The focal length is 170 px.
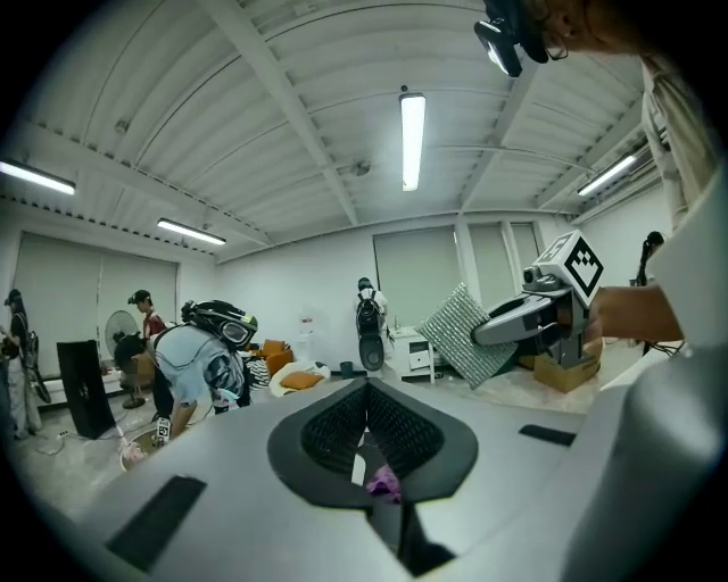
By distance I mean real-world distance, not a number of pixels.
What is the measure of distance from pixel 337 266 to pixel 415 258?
1492mm

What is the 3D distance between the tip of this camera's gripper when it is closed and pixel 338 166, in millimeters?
2160

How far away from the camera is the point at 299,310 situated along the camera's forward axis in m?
3.20

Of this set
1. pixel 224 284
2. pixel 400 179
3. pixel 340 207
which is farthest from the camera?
pixel 224 284

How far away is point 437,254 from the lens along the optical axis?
3.07 metres

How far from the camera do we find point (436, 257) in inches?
120.92

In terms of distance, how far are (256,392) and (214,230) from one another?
10.042ft

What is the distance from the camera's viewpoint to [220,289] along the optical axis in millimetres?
3542

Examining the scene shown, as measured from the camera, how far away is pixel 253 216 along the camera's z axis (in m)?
2.48

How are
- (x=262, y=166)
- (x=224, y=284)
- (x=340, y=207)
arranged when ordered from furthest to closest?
(x=224, y=284)
(x=340, y=207)
(x=262, y=166)

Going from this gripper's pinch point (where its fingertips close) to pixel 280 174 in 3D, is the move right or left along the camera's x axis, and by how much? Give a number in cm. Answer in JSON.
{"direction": "left", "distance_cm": 105.8}

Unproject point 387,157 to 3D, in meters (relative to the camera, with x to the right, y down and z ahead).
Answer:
(0.268, -1.623, 1.729)

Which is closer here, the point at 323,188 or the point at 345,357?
the point at 323,188

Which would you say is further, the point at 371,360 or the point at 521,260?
the point at 521,260

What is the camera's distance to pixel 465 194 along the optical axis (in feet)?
7.79

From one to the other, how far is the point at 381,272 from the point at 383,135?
218.0 centimetres

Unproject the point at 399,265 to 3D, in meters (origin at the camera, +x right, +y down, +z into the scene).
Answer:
(0.656, -0.511, 3.155)

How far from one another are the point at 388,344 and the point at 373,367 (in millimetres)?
391

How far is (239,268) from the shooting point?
3.50 m

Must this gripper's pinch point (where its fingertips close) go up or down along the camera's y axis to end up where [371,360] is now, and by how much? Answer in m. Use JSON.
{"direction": "down", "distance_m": 0.815}

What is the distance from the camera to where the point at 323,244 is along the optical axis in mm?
3257

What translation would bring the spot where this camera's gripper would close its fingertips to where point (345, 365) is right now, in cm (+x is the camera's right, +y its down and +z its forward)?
(-35.5, 123.7, 276.3)

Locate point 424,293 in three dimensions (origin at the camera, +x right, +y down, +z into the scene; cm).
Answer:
(110.4, 2.5, 305.5)

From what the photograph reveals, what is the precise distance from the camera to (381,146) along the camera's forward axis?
1.55m

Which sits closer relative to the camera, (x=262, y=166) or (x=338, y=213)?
(x=262, y=166)

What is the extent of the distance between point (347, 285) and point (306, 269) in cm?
89.7

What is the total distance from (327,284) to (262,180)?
6.596 feet
